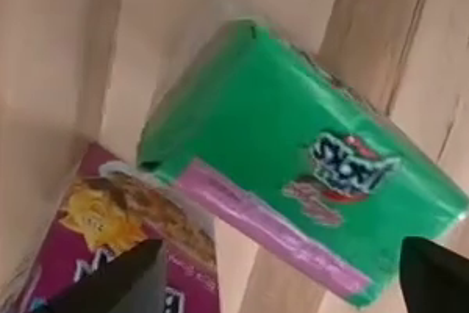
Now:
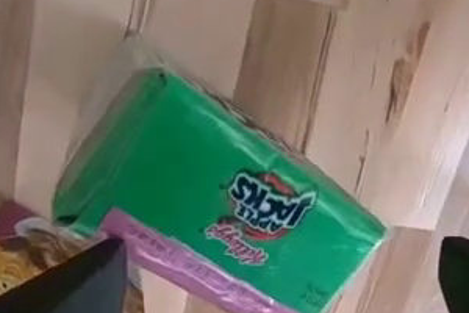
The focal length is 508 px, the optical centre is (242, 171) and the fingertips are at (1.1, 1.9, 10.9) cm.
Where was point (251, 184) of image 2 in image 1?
[333, 146]
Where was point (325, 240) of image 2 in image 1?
[405, 208]
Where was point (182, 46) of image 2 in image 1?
out of view
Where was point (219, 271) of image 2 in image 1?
[293, 229]
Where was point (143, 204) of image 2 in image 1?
[224, 156]
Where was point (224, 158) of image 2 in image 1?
[307, 117]
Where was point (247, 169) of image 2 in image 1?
[330, 129]
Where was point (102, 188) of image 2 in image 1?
[185, 138]
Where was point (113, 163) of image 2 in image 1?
[197, 114]
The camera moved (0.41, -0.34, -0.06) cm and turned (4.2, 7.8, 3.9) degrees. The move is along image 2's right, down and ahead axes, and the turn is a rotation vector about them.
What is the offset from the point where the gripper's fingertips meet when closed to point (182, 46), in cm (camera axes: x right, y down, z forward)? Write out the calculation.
In image 1: out of view, so can't triangulate
Depth by eye: about 21.7 cm
Right of the camera = (x - centre x) * depth / focal length = (182 - 242) * 21.7 / 508 = -2.6 cm
Down from the camera = (y - centre y) * depth / focal length = (46 - 171) * 21.7 / 508 = -5.3 cm
Offset = (right, down, depth) - fingertips = (-2.6, -5.3, 21.7) - (1.1, 1.9, 10.9) = (-3.7, -7.2, 10.8) cm
Would the fingertips close on that exact spot? no
